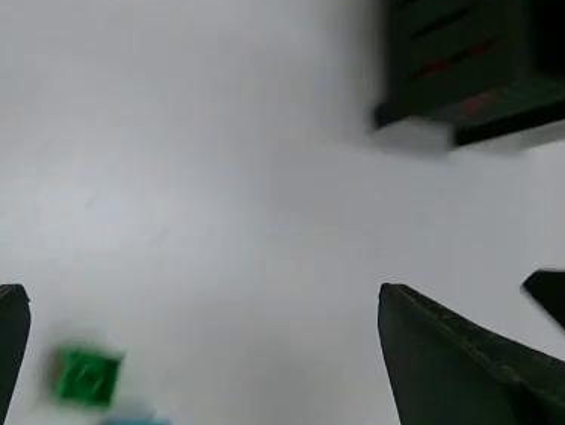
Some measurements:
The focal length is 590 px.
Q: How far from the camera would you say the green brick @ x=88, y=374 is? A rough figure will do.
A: 31 centimeters
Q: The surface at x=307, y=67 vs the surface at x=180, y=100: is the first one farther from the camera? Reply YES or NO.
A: YES
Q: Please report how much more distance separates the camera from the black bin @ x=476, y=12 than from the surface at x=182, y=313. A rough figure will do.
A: 6 centimeters
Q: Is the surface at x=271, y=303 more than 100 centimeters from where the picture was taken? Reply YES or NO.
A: NO
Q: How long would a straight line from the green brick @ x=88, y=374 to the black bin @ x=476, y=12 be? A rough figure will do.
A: 35 centimeters
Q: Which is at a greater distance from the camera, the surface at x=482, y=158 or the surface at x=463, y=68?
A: The surface at x=482, y=158
